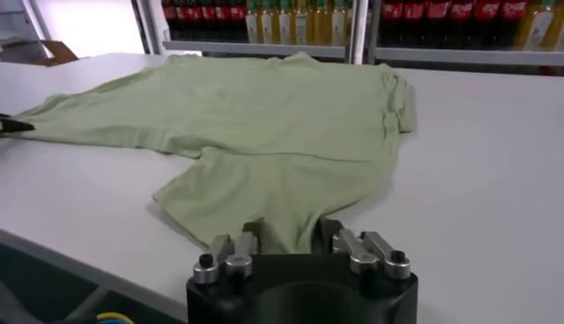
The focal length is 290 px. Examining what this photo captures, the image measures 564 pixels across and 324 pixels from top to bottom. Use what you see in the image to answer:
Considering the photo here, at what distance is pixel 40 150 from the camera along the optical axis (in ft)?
1.244

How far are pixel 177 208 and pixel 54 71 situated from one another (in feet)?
2.292

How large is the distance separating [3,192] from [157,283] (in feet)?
0.794

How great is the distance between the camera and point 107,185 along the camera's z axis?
0.998 feet

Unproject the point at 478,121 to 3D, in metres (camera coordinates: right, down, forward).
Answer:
(0.237, -0.054, 0.356)

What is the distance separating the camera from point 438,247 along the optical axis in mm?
212

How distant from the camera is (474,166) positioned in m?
0.285

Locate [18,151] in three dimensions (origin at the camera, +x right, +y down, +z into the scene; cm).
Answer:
(-34.8, -1.8, 37.9)

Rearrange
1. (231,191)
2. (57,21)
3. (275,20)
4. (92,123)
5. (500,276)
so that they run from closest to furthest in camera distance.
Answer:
(500,276), (231,191), (92,123), (275,20), (57,21)

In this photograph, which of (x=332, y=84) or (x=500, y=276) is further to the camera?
(x=332, y=84)

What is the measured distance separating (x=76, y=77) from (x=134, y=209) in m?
0.556

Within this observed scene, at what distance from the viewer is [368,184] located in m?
0.270

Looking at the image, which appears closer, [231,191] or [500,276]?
[500,276]

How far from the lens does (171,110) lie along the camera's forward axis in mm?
442

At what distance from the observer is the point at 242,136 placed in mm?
360

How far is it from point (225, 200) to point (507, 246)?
0.220 m

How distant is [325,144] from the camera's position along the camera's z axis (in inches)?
13.15
